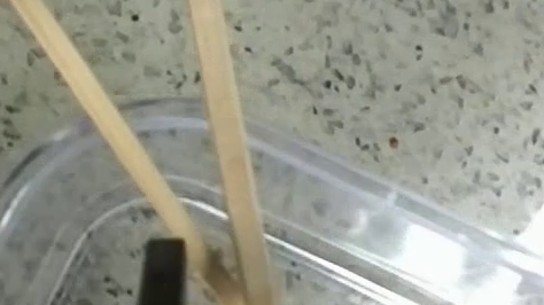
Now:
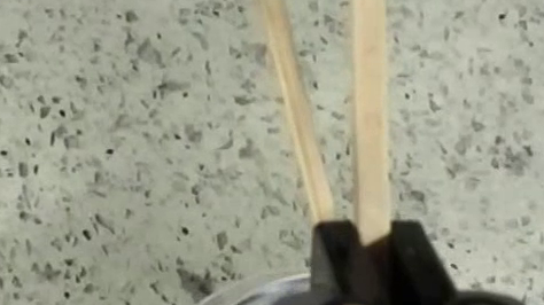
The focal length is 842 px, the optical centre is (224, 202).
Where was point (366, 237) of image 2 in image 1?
moved
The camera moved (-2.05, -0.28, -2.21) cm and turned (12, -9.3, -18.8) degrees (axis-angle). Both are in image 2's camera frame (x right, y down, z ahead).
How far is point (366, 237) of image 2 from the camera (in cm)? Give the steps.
In image 1: it moved, so can't triangulate
Estimated depth ≈ 16.4 cm
